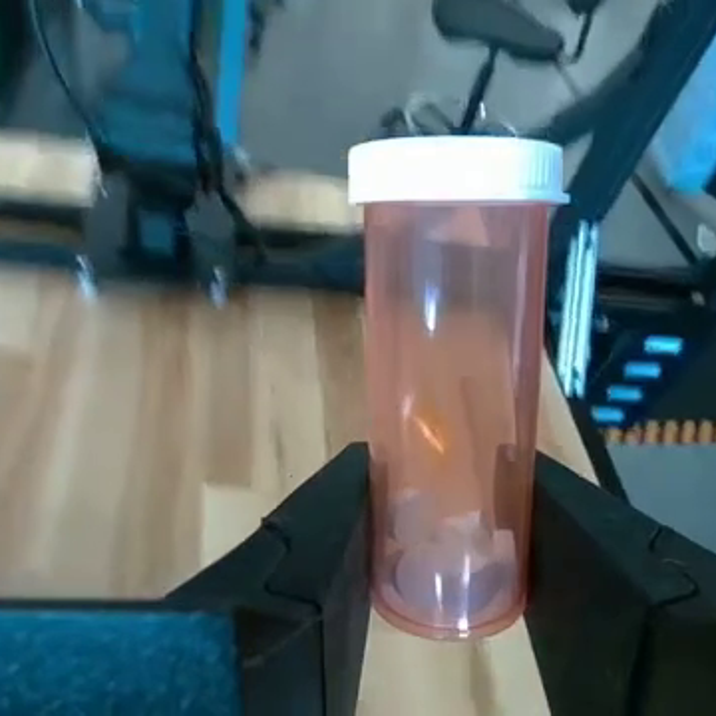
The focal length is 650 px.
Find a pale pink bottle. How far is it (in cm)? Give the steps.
Pixel: (450, 388)
Edges: (457, 136), (457, 639)
Span in the image = 639 − 136 = 503 px
Real span ≈ 6.6 cm
Distance from the camera = focal length × real span ÷ span in the image = 650 × 6.6 ÷ 503 = 8.5 cm
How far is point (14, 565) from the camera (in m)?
0.373
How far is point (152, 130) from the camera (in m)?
0.462
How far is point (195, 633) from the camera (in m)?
0.034
